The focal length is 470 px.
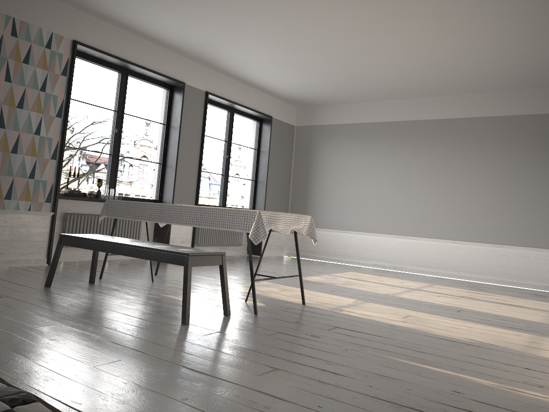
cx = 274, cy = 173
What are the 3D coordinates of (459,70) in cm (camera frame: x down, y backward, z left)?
(-145, -668, -260)

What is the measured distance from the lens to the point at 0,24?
4912 millimetres

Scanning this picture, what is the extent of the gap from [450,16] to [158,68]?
3874 millimetres

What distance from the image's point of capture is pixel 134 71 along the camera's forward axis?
258 inches

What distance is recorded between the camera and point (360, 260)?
337 inches

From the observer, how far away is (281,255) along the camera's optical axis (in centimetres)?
927

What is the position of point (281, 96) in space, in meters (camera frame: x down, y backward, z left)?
(-1.44, -8.91, -0.13)

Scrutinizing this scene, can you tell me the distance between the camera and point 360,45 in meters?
6.05

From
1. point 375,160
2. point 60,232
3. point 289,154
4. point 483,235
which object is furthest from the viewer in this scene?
point 289,154

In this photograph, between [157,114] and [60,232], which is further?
[157,114]

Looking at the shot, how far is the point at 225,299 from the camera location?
3.44 meters

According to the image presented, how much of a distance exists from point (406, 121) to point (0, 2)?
6282 mm

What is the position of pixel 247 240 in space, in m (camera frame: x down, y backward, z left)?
(0.52, -3.69, 0.21)

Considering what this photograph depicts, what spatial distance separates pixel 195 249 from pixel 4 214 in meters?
2.64

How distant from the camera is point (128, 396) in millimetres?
1858

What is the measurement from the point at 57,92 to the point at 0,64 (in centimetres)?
66

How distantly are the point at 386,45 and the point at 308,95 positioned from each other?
9.16 ft

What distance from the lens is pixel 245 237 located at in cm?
883

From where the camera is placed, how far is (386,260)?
8.28 meters

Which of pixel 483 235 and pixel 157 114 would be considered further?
pixel 157 114

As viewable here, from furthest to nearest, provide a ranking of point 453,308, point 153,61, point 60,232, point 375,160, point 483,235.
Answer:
point 375,160, point 483,235, point 153,61, point 60,232, point 453,308

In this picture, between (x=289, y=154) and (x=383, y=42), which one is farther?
(x=289, y=154)

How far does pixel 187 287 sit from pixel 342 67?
4.74 metres
